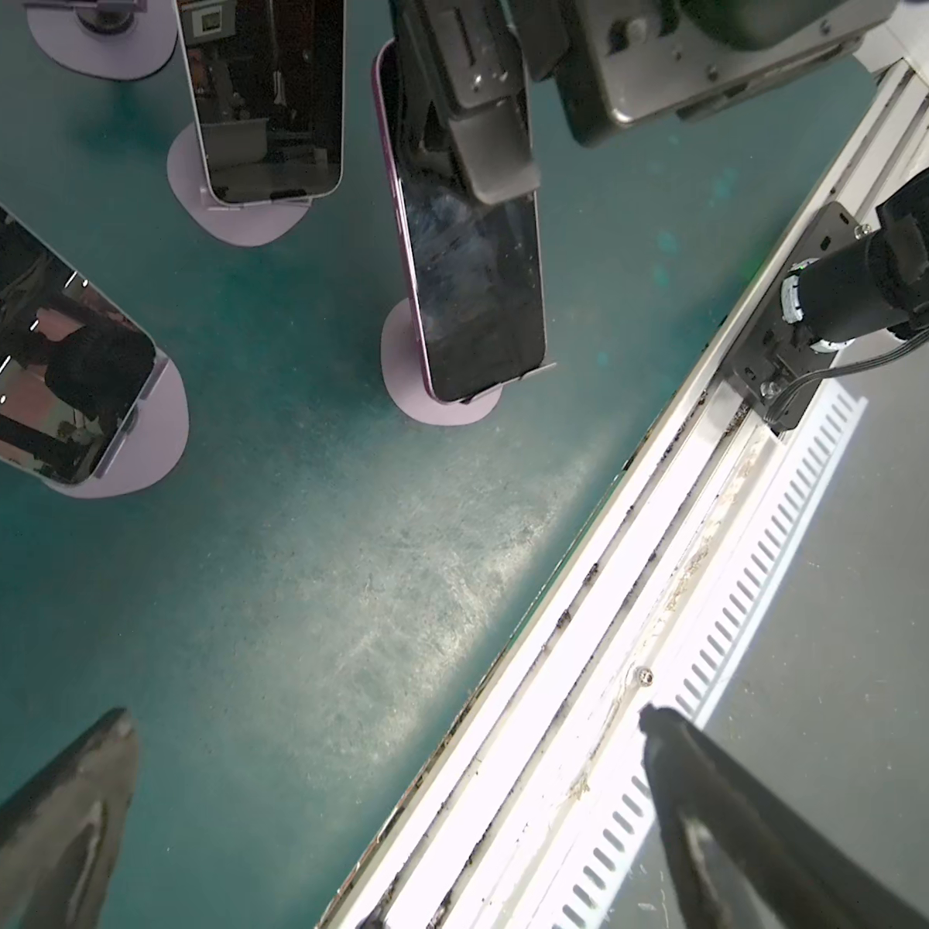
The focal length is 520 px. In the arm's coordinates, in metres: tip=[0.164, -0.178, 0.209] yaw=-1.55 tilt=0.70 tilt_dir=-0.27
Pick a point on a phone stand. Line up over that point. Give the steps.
Phone stand: at (246, 227)
Going straight down, the gripper lands at: (296, 619)
Error right in the image ≈ -0.037 m
Error up in the image ≈ 0.216 m
Image right, in the arm's axes = (cos(yaw), sin(yaw)) = (cos(-1.55), sin(-1.55)) = (0.021, -1.000)
Image up, in the arm's axes = (-sin(yaw), cos(yaw)) = (1.000, 0.021)
Move = error right × image right + error up × image up = -0.037 × (0.021, -1.000) + 0.216 × (1.000, 0.021) = (0.215, 0.042) m
New position = tip + move = (0.164, -0.178) + (0.215, 0.042) = (0.379, -0.136) m
Length of the move = √(0.215² + 0.042²) = 0.219 m
Lined up to begin with (within 0.02 m)? 0.219 ≥ 0.02, so no
